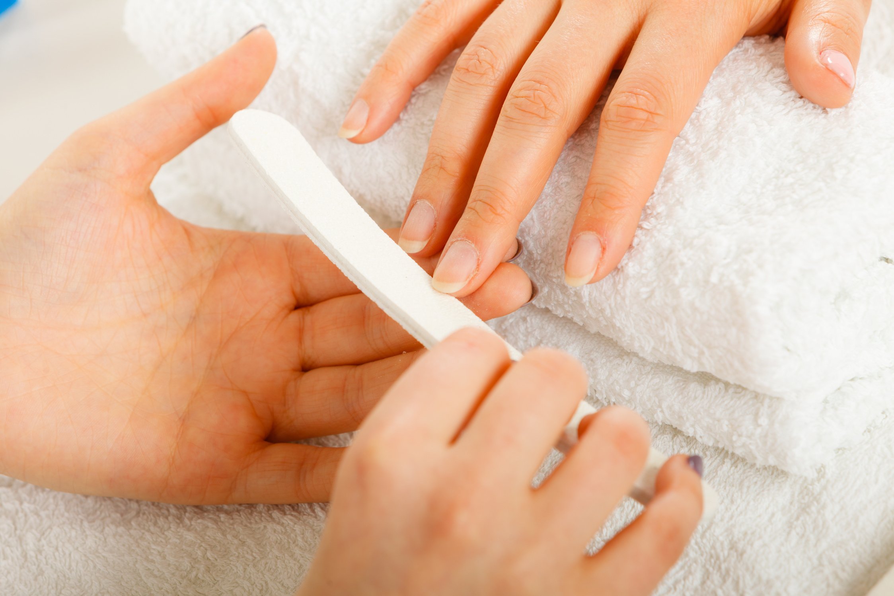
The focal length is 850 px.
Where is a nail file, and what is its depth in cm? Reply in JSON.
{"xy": [379, 256], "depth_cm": 22.5}
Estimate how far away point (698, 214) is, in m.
0.224
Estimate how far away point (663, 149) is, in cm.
23.2
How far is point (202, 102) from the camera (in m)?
0.283
